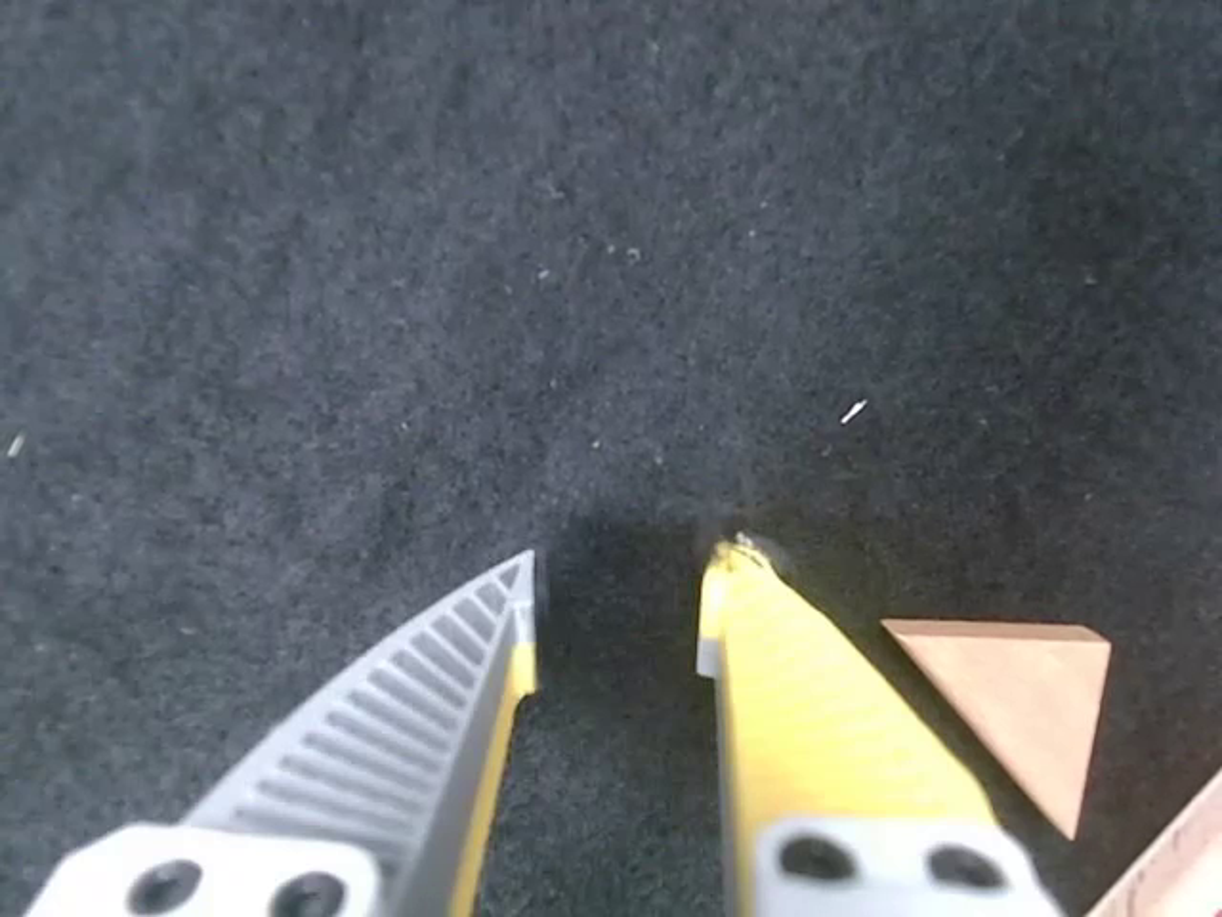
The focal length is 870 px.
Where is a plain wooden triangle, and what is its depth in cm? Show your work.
Position in the image: (1012, 698)
Edges: (974, 733), (1093, 631)
Span in the image = √((1093 − 974)² + (733 − 631)²) = 157 px
True span ≈ 2.4 cm
Distance from the camera = focal length × true span ÷ span in the image = 870 × 2.4 ÷ 157 = 13.3 cm
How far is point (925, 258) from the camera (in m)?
0.12
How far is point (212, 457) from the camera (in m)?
0.12
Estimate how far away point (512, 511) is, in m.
0.13
